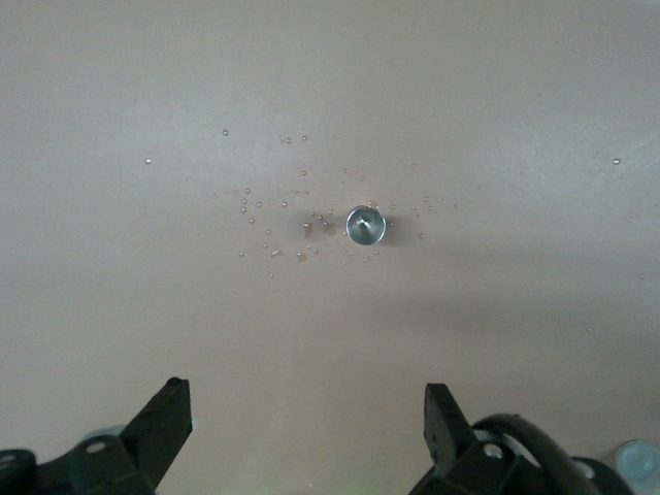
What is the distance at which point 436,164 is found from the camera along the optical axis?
59.1 centimetres

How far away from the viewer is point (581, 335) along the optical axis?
24.73 inches

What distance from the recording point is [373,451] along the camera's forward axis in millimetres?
666

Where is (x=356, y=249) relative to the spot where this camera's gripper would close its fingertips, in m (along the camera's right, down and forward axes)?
(0.045, -0.067, 0.448)

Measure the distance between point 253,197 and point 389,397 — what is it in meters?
0.386

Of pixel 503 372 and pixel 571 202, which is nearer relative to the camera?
pixel 571 202

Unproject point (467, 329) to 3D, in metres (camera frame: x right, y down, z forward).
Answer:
(0.212, 0.123, 0.630)

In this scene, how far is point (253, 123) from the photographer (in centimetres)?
58.6

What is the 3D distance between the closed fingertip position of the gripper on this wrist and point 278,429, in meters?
0.557

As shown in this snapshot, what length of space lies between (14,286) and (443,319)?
2.241 ft

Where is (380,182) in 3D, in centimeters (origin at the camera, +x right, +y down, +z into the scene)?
(7.0, -10.4, 59.6)

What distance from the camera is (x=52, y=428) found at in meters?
0.670

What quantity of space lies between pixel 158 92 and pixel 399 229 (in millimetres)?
409

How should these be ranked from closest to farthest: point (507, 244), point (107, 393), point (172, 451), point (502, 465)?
point (502, 465), point (172, 451), point (507, 244), point (107, 393)

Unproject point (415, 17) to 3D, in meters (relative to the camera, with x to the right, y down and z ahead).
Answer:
(0.115, -0.331, 0.559)

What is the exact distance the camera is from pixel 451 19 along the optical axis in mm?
559

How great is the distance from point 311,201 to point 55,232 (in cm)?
40.3

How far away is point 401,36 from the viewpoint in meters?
0.564

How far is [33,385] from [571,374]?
2.896 feet

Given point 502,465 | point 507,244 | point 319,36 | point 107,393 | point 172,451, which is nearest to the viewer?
point 502,465

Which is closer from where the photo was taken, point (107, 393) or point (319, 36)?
point (319, 36)

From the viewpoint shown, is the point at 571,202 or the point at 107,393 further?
the point at 107,393

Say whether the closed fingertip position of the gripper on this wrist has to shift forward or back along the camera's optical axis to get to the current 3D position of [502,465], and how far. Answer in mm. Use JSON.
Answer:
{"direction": "back", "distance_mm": 66}

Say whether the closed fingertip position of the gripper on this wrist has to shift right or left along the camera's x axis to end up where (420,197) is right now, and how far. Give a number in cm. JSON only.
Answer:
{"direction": "right", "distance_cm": 14.0}

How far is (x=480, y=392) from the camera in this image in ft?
2.119

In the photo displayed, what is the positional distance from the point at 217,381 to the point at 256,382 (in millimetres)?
64

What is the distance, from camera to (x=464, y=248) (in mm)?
610
